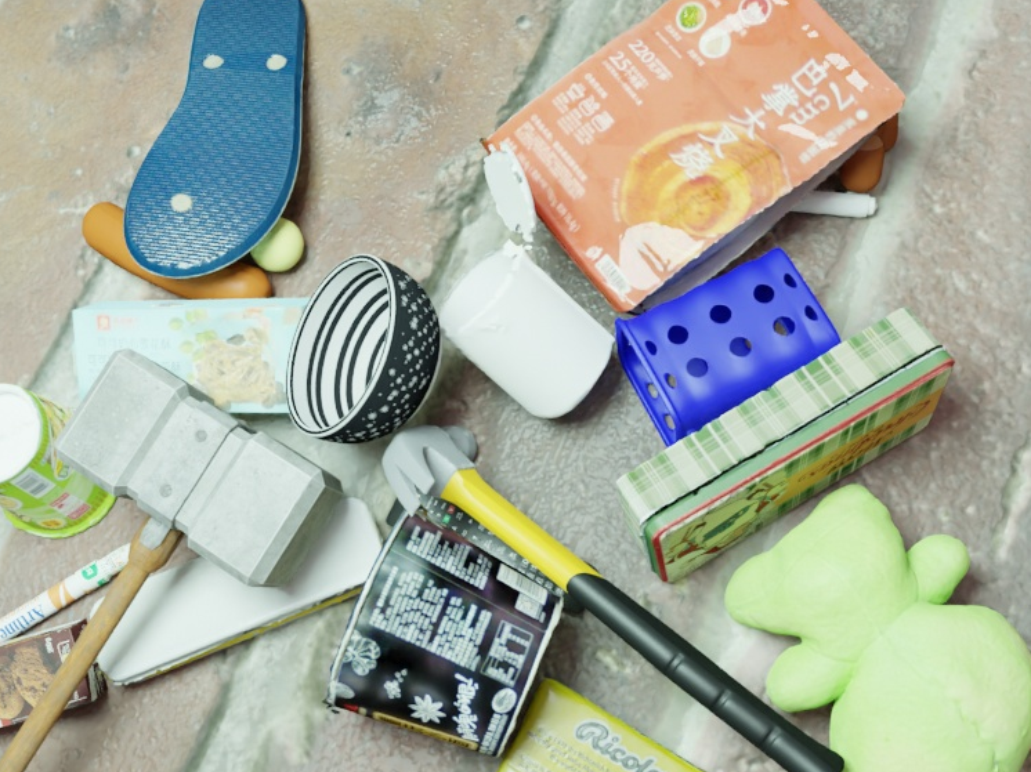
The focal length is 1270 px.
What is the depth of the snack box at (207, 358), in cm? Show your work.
Endpoints: (73, 355), (289, 355)
Actual span: about 15.3 cm
Span in the image = 289 - 73 = 216 px
Depth = focal length * actual span / span in the image = 1270 * 15.3 / 216 = 90.0 cm
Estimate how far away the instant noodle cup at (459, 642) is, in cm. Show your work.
Endpoints: (456, 507), (374, 719)
Actual span: about 13.8 cm
Span in the image = sqrt((456 - 374)^2 + (719 - 507)^2) = 227 px
Depth = focal length * actual span / span in the image = 1270 * 13.8 / 227 = 77.2 cm
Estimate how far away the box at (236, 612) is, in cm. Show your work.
Endpoints: (101, 651), (381, 538)
Actual span: about 20.4 cm
Span in the image = sqrt((381 - 101)^2 + (651 - 538)^2) = 302 px
Depth = focal length * actual span / span in the image = 1270 * 20.4 / 302 = 85.8 cm
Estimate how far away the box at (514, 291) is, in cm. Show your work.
Endpoints: (484, 157), (603, 373)
Actual span: about 15.9 cm
Span in the image = sqrt((603 - 484)^2 + (373 - 157)^2) = 247 px
Depth = focal length * actual span / span in the image = 1270 * 15.9 / 247 = 81.8 cm
